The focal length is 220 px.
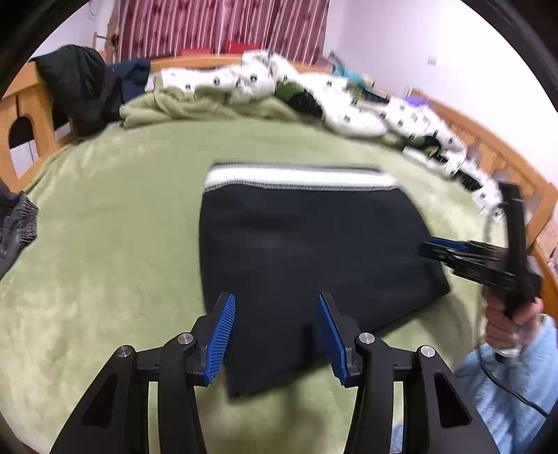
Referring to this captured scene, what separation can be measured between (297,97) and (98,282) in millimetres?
794

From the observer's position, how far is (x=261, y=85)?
1.969 ft

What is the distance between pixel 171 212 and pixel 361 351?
291 mm

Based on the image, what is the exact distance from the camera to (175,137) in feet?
1.64

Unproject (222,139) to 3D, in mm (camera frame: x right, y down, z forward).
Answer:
(-138, -269, 506)

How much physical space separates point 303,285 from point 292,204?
0.11m

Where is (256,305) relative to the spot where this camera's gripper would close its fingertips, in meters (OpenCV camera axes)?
(-0.014, 0.015, 0.035)

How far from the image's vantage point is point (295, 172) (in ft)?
0.99

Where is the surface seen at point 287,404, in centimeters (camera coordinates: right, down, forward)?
(1.0, 13.1, 13.9)

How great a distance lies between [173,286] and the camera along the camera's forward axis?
0.658ft

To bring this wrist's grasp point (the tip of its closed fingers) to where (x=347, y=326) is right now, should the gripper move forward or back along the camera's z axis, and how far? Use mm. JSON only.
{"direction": "back", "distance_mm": 44}

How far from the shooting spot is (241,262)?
0.642 feet

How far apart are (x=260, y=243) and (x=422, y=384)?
0.605ft

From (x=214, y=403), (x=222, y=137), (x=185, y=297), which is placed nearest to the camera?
(x=214, y=403)

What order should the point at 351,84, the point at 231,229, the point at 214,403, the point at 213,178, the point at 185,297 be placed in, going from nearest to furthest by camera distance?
the point at 214,403 < the point at 185,297 < the point at 231,229 < the point at 213,178 < the point at 351,84

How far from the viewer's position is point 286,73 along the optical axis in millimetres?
619

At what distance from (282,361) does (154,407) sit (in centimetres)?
11.4

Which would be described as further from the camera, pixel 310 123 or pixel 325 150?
pixel 310 123

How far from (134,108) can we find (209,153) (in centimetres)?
49.1

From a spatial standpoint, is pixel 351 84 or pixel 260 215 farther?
pixel 351 84

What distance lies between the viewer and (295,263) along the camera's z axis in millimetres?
203

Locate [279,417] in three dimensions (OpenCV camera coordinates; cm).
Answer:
(0.3, 13.9, 13.0)

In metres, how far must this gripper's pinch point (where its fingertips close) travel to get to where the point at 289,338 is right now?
0.04

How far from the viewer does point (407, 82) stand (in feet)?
3.69

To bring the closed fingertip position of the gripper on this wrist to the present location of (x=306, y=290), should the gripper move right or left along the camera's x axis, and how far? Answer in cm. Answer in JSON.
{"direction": "right", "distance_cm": 2.7}

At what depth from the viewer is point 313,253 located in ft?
0.70

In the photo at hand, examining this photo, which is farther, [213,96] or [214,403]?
[213,96]
